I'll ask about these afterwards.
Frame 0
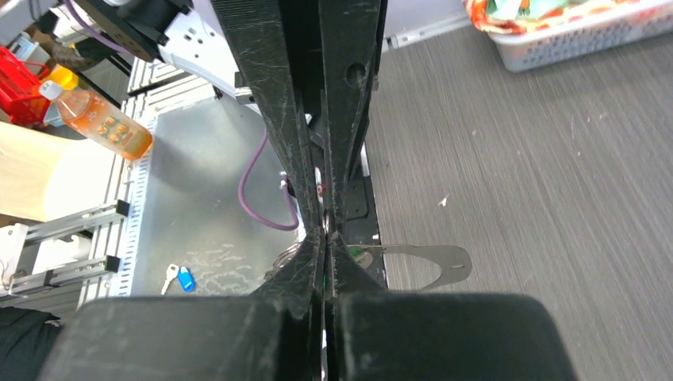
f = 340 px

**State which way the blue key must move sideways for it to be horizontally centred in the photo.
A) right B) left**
A)

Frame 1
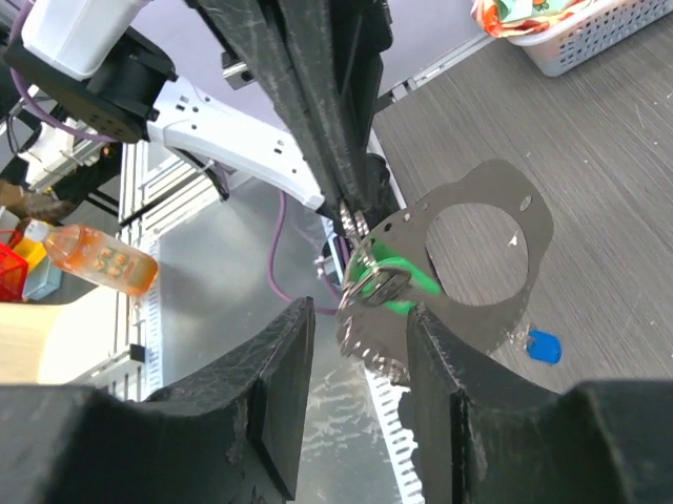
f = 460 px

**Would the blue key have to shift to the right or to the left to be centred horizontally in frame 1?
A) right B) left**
B)

